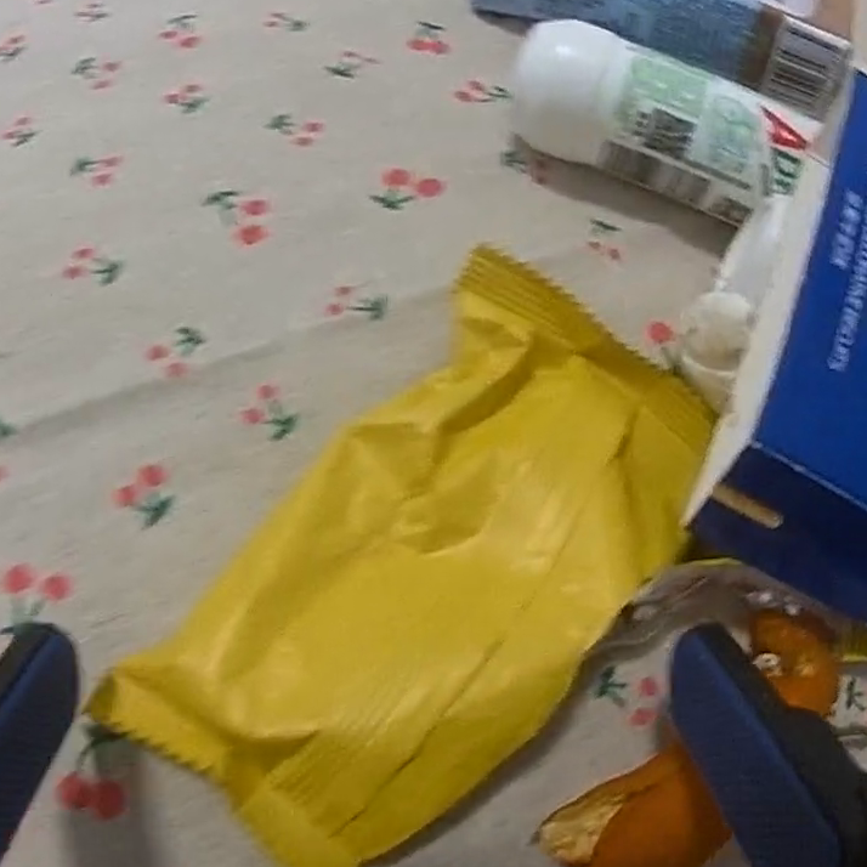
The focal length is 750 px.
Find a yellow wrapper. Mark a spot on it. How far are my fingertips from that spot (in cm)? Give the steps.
Where the fingertips would meet: pixel (372, 625), depth ~ 13.1 cm
Yellow wrapper: pixel (398, 630), depth ~ 11.8 cm
Forward = object depth - fingertip depth = 11.8 - 13.1 = -1.3 cm
Right of the fingertips ~ 0.4 cm
Down from the fingertips ~ -0.2 cm
Straight-line distance = sqrt(forward**2 + right**2 + down**2) = sqrt((-1.3)**2 + 0.4**2 + (-0.2)**2) = 1.4 cm
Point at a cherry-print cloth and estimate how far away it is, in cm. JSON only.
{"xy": [114, 176], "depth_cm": 17.5}
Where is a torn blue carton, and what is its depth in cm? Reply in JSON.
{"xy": [850, 449], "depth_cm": 10.8}
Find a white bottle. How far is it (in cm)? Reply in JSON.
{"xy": [655, 120], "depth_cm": 15.9}
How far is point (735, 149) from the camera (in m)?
0.155
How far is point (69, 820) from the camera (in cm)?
11.5
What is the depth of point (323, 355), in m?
0.157
